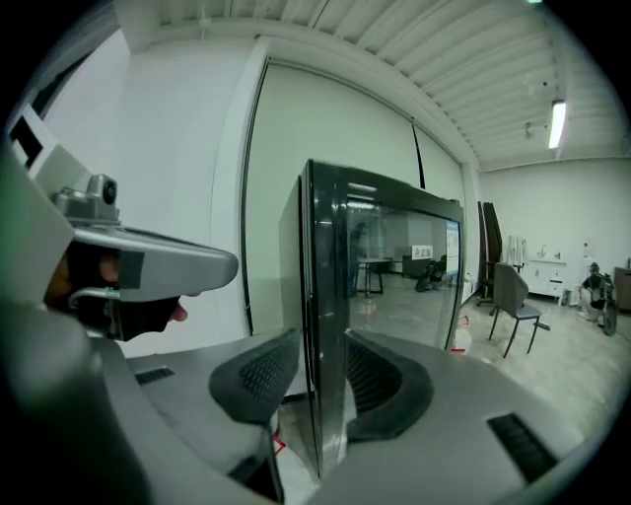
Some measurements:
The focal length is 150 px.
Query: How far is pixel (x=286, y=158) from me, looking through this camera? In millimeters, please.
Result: 838 millimeters
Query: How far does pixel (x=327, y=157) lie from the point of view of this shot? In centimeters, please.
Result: 95.8 centimeters
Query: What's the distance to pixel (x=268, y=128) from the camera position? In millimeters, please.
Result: 778 millimeters
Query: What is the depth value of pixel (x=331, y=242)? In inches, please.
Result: 5.9 inches
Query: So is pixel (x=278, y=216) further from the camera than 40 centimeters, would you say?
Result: yes
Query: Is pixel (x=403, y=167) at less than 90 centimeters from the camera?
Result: no
